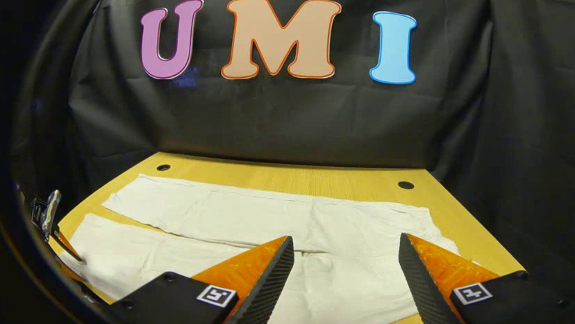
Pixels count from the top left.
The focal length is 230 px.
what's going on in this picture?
a gripper with two orange and black fingers is held over a pair of pale trousers spread out on a table, with big colourful letters on a dark backdrop behind.
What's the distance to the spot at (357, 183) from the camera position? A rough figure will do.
around 66 cm
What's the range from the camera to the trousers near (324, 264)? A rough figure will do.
around 35 cm
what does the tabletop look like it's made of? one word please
wood
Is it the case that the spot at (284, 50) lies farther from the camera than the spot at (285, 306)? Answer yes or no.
yes
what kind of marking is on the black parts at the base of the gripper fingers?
black and white square tags
